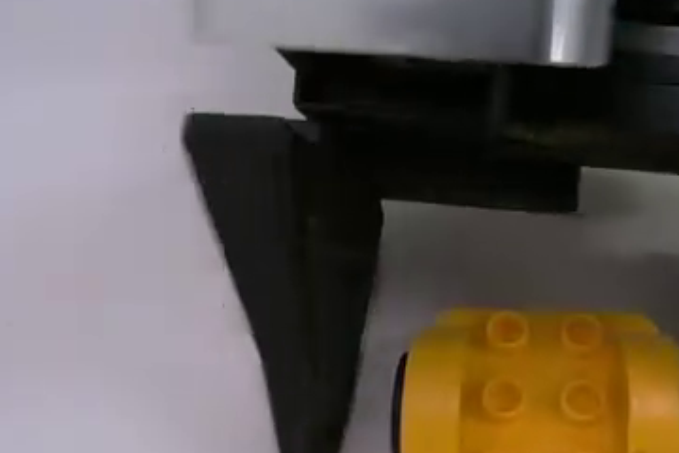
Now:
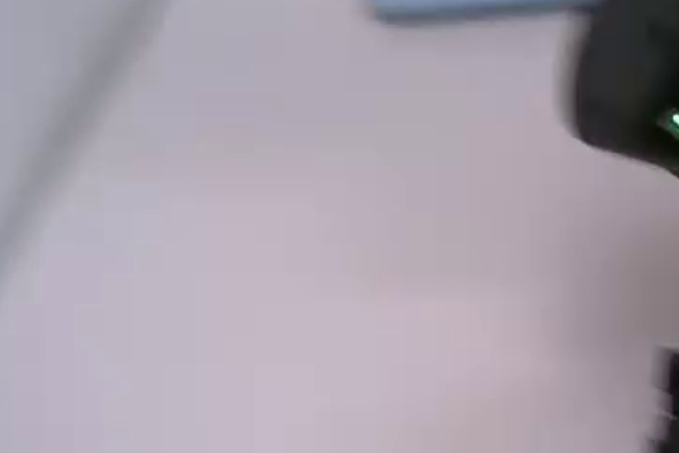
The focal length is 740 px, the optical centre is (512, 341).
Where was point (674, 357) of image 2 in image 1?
moved
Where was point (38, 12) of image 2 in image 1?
out of view
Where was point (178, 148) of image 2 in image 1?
out of view
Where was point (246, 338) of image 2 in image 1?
out of view
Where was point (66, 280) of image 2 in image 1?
out of view
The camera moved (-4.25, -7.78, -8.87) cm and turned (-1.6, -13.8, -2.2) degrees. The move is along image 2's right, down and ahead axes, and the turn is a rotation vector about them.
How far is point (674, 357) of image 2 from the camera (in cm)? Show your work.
In image 1: it moved, so can't triangulate
Depth ≈ 23.1 cm
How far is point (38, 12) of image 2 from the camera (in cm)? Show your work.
In image 1: out of view, so can't triangulate
Depth ≈ 48.4 cm
